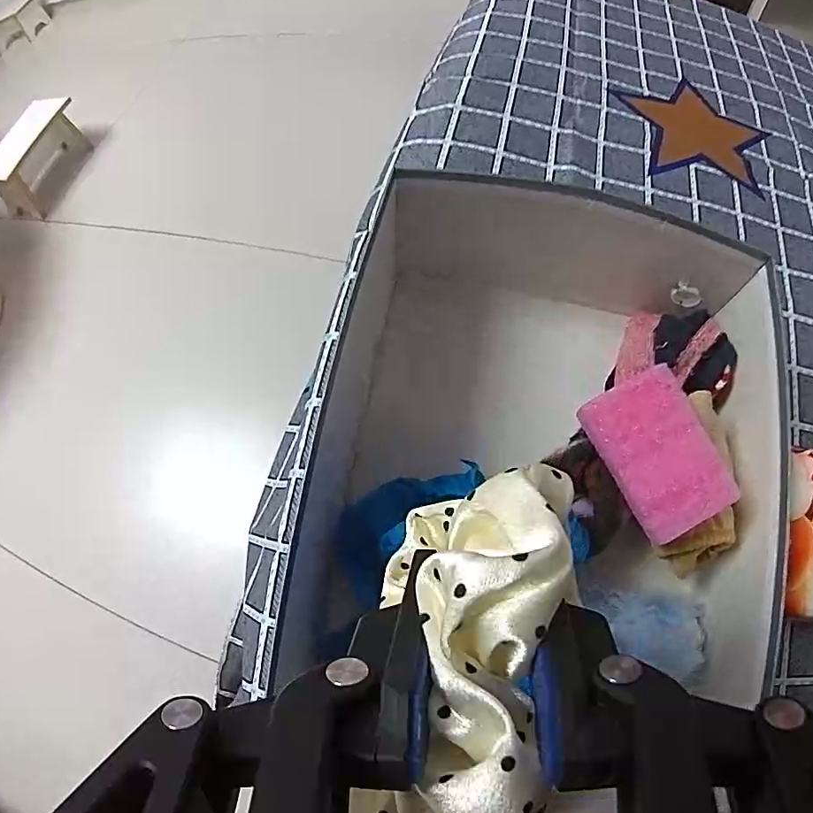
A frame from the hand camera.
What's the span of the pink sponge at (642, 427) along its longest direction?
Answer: 2.7 in
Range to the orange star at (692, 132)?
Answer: 15.5 in
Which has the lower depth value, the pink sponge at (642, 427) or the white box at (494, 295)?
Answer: The pink sponge
